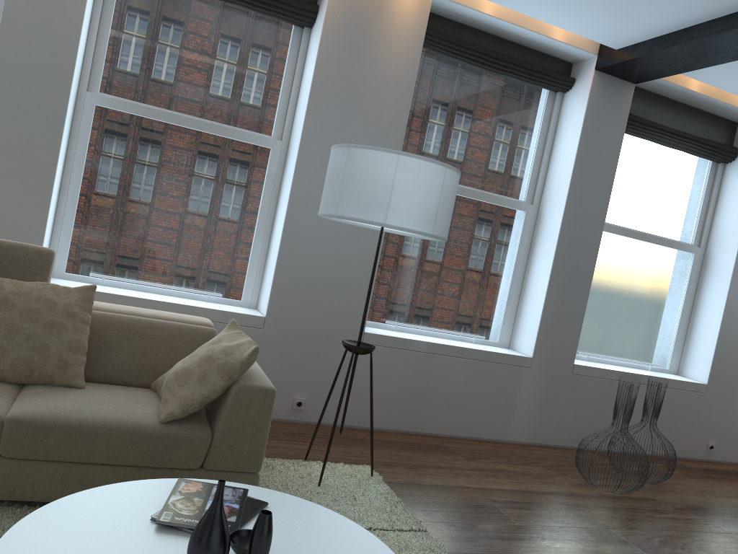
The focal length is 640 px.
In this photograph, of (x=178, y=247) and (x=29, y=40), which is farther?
(x=178, y=247)

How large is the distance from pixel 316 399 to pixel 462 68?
268cm

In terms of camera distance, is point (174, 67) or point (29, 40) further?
point (174, 67)

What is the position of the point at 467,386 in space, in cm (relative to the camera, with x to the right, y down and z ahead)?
(73, 81, 472)

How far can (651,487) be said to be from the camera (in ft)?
14.7

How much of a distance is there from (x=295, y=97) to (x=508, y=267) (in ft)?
6.96

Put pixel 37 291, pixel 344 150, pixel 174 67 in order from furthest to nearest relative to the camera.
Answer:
1. pixel 174 67
2. pixel 344 150
3. pixel 37 291

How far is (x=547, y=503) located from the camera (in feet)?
12.2

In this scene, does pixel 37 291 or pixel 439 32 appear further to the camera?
pixel 439 32

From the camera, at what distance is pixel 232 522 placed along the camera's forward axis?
1771mm

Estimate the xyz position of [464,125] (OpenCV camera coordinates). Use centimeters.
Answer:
(73, -116, 489)

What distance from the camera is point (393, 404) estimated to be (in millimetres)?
4533

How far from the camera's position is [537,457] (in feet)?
15.2

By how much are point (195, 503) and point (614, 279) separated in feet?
14.9

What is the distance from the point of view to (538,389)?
494 cm

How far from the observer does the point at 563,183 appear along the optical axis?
16.1 ft

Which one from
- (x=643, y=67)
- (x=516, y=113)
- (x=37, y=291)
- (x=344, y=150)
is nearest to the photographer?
(x=37, y=291)

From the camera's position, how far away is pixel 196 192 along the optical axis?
423 cm

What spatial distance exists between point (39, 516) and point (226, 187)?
2.93 m

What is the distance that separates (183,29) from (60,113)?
1.01 m

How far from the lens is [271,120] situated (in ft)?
14.4

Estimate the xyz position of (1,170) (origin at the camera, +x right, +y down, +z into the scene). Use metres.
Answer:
(-2.04, -0.59, 3.55)

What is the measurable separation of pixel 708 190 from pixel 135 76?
16.0 ft
